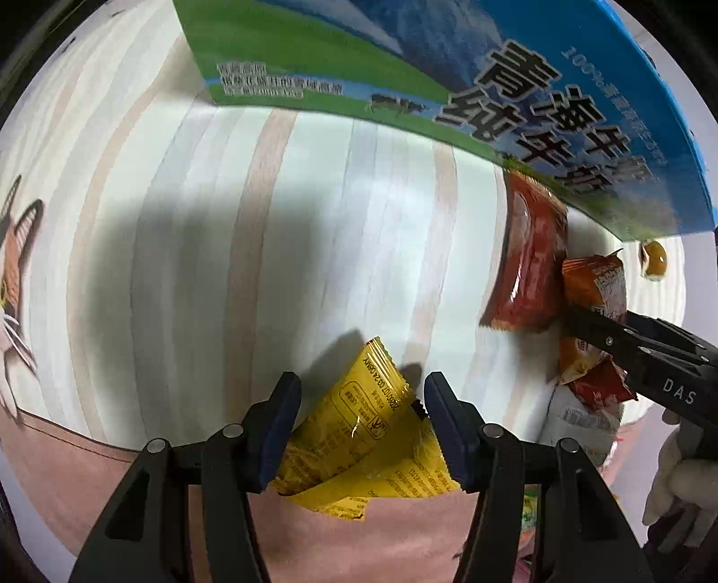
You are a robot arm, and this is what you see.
measured depth of the spot at pixel (488, 287): 13.6cm
front-most of the spot at pixel (175, 185), the spot at pixel (239, 434): the spot at pixel (239, 434)
the spot at pixel (555, 135) depth: 8.2cm
the spot at pixel (217, 271) camera range: 11.0cm
depth of the spot at pixel (186, 250): 10.5cm
the spot at pixel (517, 285) distance from lens: 13.2cm
Euclidean distance the spot at pixel (175, 185) to the spot at pixel (217, 271): 5.0cm
